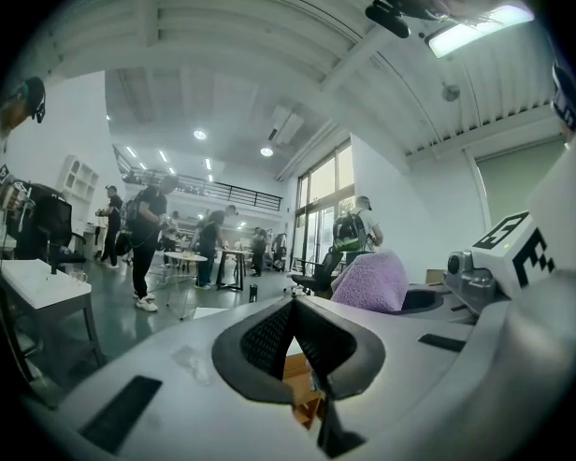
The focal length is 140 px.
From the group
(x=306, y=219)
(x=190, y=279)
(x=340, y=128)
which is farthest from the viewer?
(x=306, y=219)

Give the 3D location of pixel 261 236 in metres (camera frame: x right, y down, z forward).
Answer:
(-0.794, 0.169, 4.149)

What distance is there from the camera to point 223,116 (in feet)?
13.112

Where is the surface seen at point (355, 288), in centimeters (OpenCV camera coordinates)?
(5.6, 4.8, 10.6)

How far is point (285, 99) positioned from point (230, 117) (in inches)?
83.82

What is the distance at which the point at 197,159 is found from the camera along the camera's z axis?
207.77 inches

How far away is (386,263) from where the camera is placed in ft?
0.378

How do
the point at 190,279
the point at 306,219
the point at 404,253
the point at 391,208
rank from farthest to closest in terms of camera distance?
the point at 306,219, the point at 190,279, the point at 391,208, the point at 404,253

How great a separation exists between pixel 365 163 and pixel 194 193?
640.0cm

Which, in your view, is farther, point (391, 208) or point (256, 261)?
point (256, 261)

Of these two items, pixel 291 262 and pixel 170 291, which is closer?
pixel 170 291

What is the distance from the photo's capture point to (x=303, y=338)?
88 millimetres

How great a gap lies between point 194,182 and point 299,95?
6079 mm

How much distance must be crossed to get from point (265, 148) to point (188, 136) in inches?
130.11

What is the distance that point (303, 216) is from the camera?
545.6 centimetres

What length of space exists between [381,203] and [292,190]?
4400 millimetres

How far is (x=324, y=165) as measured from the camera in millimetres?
4819

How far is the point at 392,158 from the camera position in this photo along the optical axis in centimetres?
171.6

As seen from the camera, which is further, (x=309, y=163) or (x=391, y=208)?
(x=309, y=163)

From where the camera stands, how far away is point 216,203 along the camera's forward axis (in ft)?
18.372

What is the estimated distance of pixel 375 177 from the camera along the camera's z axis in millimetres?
2511

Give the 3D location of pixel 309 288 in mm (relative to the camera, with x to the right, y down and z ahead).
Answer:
(326, 908, 2102)

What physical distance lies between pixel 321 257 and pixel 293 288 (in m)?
1.614
